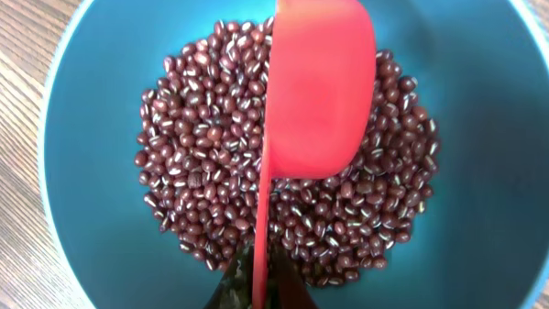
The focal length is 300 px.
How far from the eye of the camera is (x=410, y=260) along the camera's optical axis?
5.10 inches

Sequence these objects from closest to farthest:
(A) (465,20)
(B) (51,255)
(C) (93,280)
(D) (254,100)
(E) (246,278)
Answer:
1. (E) (246,278)
2. (A) (465,20)
3. (C) (93,280)
4. (D) (254,100)
5. (B) (51,255)

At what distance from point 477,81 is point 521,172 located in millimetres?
32

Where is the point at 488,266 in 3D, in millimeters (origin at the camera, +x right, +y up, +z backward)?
(69, -36, -97)

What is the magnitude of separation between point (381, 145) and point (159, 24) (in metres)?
0.109

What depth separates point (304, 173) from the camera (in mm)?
85

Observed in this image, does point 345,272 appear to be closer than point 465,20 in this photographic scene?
No

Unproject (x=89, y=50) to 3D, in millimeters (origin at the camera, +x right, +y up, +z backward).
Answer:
(-67, 38, -106)

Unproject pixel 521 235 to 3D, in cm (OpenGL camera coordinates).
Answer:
(7.3, -2.4, -8.9)

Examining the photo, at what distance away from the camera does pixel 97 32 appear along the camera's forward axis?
0.341 feet

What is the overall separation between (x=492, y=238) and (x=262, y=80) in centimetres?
10.8

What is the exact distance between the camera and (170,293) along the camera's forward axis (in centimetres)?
13.0

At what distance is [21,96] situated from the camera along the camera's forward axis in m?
0.221

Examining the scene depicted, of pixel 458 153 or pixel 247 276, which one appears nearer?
pixel 247 276

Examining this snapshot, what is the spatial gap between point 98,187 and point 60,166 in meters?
0.018

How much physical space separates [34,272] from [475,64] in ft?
1.050

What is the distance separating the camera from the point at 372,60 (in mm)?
80

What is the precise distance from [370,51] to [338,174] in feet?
0.232

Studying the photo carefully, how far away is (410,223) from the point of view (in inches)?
5.33

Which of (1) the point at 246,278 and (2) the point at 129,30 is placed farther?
(2) the point at 129,30

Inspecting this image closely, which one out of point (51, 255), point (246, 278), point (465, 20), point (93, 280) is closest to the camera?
point (246, 278)

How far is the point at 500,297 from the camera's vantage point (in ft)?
0.293

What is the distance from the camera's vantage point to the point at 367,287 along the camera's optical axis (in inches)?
5.37
